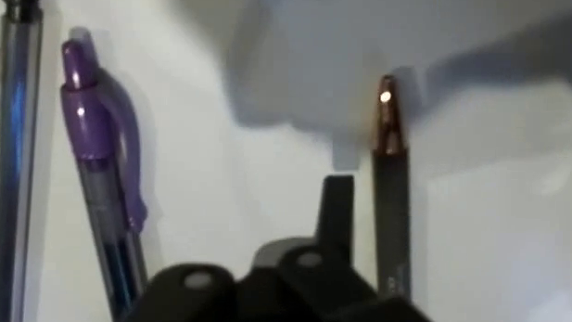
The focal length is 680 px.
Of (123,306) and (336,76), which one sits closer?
(336,76)

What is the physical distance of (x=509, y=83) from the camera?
0.175 m

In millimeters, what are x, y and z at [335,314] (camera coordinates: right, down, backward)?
(7, 22, -100)

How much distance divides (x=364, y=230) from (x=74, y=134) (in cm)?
8.2

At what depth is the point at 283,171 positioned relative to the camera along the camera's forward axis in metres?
0.189

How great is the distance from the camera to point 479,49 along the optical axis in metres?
0.170

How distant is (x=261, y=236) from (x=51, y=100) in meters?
0.067

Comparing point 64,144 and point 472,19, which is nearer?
point 472,19

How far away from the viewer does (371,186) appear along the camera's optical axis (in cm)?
19.0

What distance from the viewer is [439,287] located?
0.682 feet

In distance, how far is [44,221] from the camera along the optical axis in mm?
199

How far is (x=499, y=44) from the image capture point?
0.556 ft

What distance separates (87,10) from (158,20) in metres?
0.016

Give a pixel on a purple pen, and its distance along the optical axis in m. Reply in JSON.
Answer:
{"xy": [89, 124], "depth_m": 0.174}

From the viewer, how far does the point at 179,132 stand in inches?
7.25

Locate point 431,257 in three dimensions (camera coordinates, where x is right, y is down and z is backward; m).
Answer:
(0.044, 0.029, -0.203)

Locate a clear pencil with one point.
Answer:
(14,173)

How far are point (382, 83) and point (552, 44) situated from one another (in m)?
0.045
